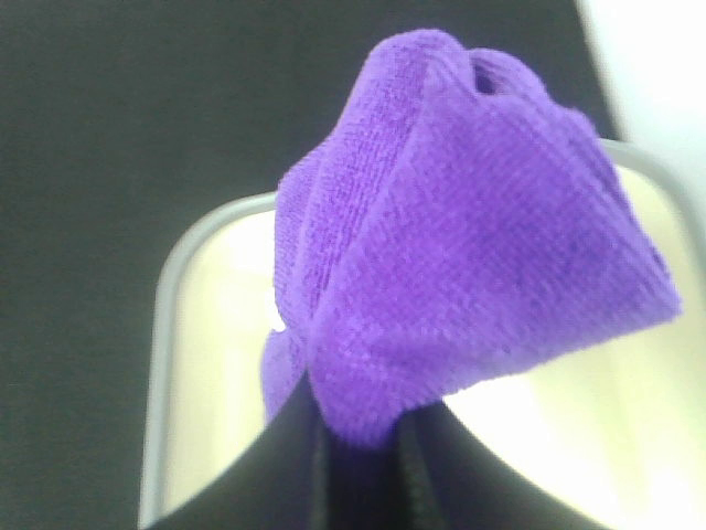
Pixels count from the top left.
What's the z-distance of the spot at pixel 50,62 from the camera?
63 centimeters
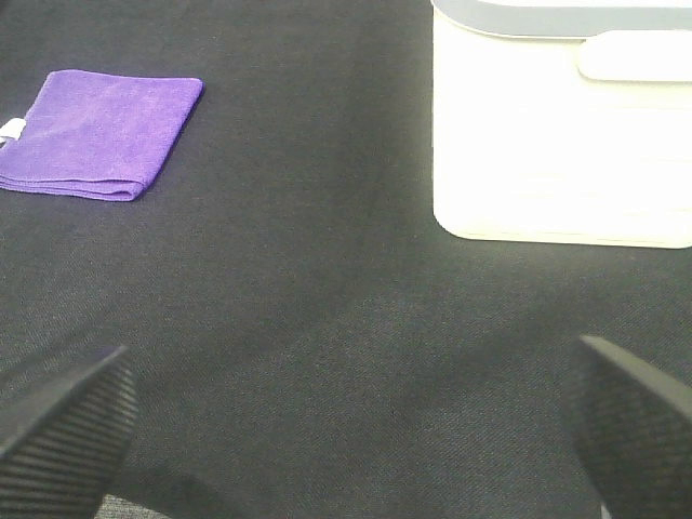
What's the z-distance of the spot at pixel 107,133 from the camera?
53 centimeters
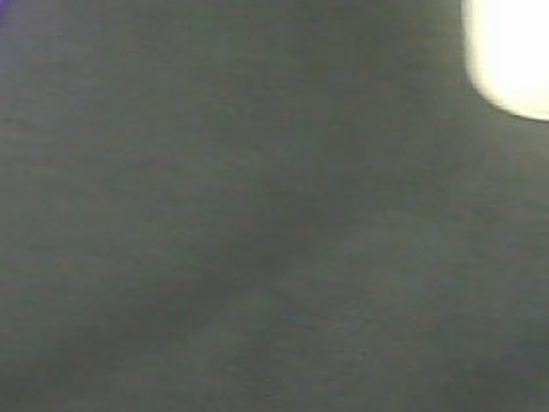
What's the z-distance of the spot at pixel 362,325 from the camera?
41 centimeters
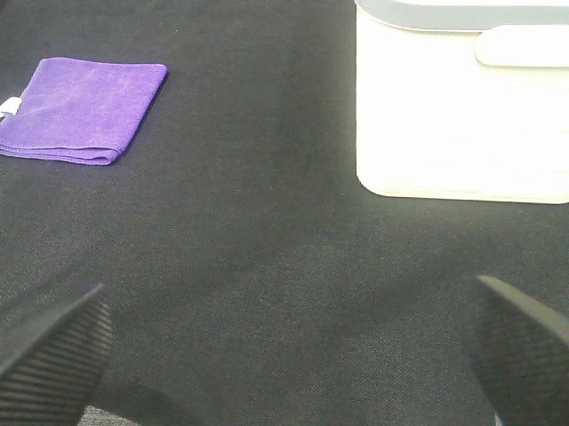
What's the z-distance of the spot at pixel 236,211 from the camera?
44 centimeters
